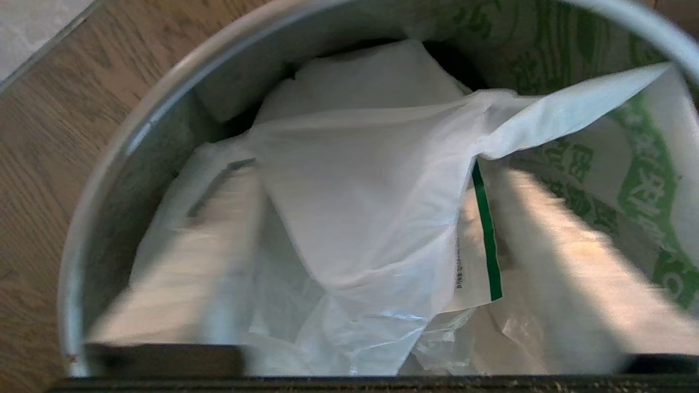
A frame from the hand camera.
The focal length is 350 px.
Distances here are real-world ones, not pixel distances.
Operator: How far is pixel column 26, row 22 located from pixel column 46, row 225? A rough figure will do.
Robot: 20 cm
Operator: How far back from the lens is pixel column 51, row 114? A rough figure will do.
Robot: 34 cm
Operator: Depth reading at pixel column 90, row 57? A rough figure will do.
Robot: 33 cm
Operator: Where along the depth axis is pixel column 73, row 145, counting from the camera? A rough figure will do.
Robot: 35 cm
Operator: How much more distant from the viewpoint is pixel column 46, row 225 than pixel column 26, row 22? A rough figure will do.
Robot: 5 cm
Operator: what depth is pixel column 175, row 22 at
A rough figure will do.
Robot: 34 cm
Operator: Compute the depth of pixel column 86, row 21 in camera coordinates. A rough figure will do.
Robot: 33 cm
